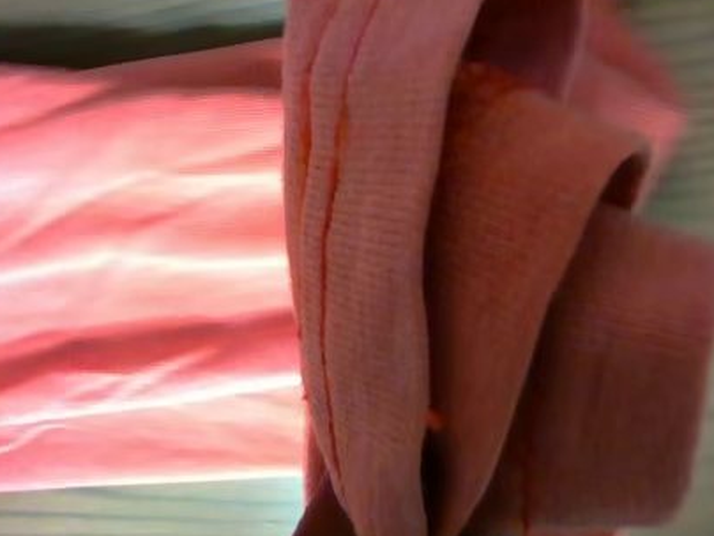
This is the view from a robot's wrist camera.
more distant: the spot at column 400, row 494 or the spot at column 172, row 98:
the spot at column 172, row 98
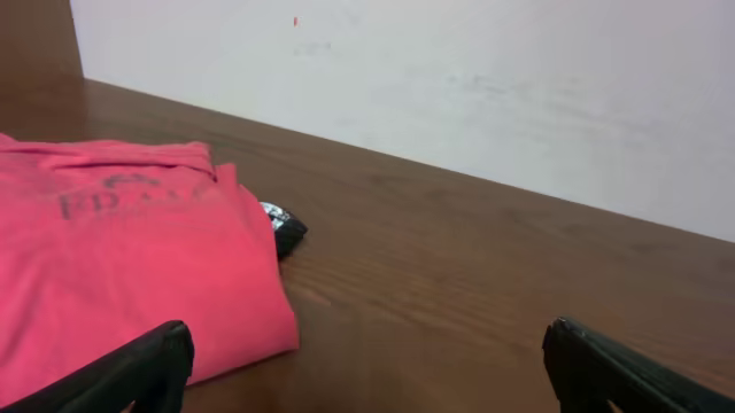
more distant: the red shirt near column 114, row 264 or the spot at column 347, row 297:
the spot at column 347, row 297
